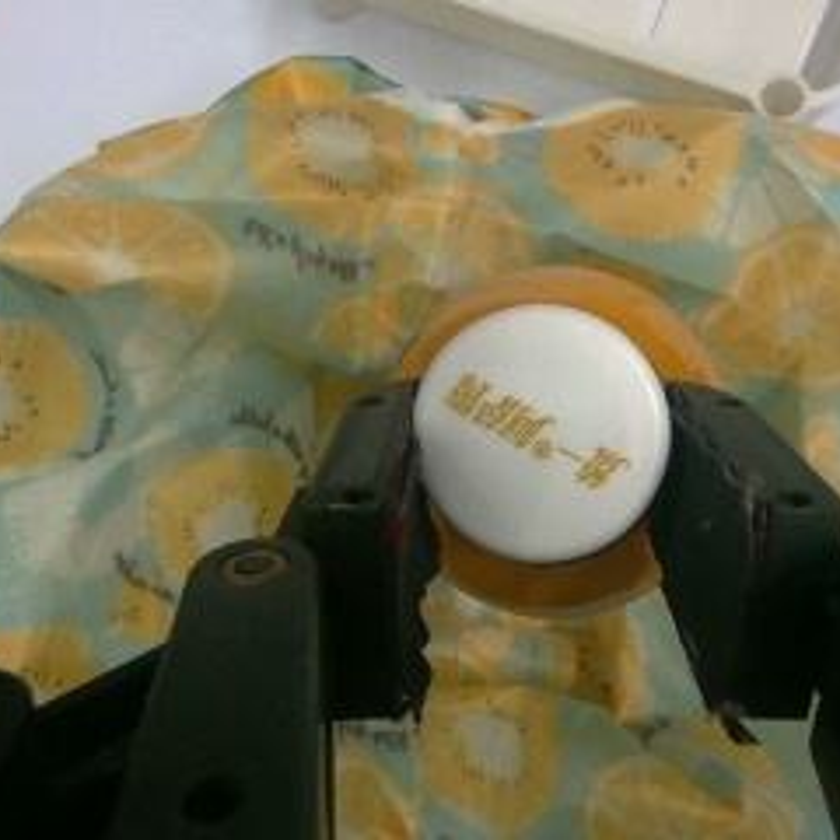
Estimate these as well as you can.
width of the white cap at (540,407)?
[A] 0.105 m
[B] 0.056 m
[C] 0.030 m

C

